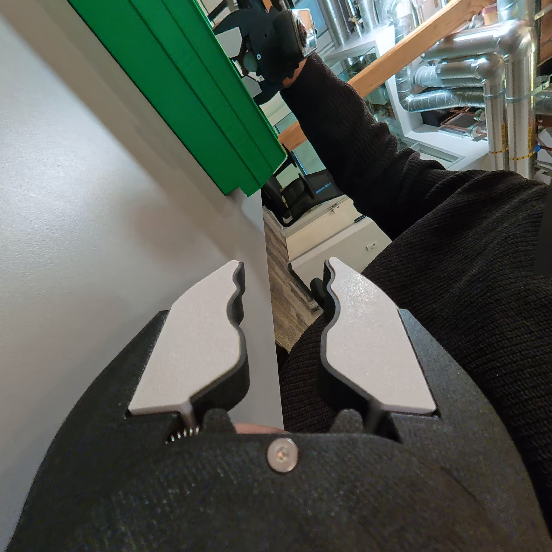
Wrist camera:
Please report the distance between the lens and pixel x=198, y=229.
Approx. 10 in
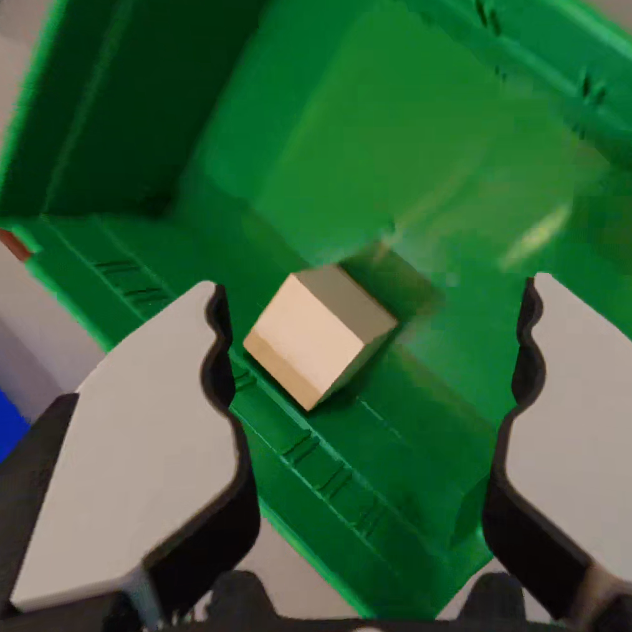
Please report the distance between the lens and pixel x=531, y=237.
Approx. 9 in
